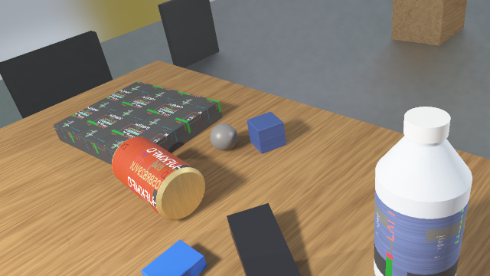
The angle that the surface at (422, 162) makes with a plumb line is 34 deg.
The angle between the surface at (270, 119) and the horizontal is 0 deg.
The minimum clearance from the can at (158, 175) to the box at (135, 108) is 0.6 cm.
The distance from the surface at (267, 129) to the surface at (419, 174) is 28.4 cm.
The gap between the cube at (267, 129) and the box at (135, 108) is 9.1 cm.
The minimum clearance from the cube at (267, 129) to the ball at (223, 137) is 1.7 cm.
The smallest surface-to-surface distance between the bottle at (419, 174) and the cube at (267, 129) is 21.8 cm.
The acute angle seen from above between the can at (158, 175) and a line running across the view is 48 deg.
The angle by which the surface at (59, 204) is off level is 0 deg.
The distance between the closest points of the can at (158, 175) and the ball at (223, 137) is 6.8 cm.
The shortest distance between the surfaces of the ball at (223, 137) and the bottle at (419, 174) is 25.3 cm.
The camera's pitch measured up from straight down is 59 deg.
